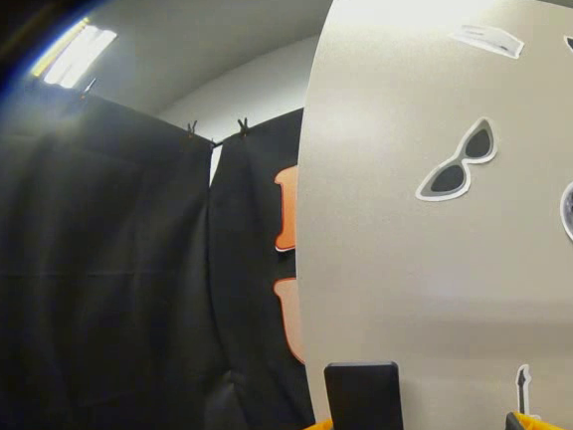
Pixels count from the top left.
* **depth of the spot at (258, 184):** 117 centimetres
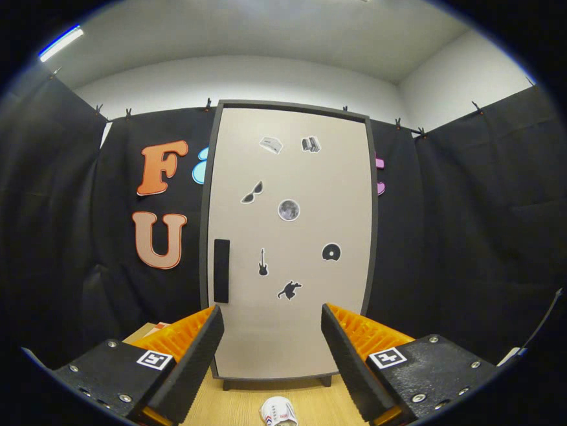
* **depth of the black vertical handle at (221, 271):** 41 centimetres
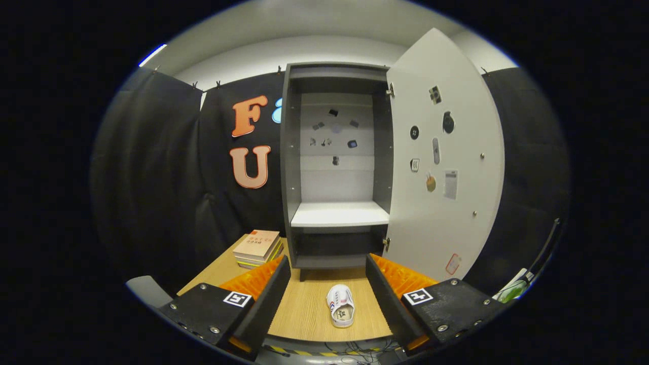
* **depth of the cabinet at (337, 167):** 75 centimetres
